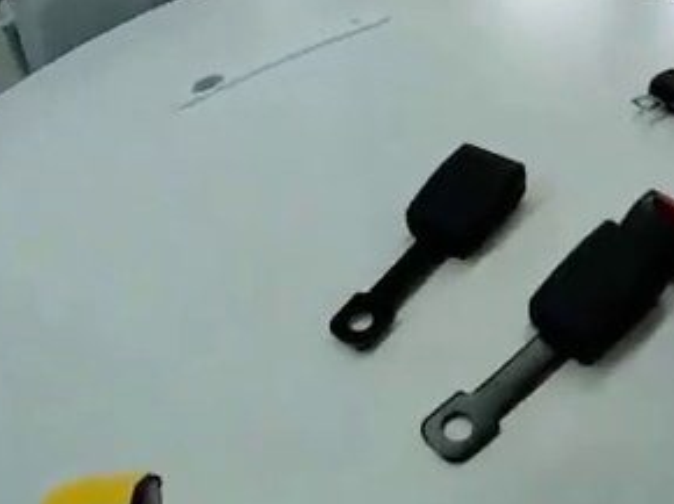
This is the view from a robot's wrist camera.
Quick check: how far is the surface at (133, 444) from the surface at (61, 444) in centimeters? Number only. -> 5.6
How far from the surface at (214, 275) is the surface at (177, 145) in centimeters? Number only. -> 18.0
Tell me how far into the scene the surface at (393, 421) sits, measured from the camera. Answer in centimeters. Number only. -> 22.8
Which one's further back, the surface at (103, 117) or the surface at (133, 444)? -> surface at (103, 117)
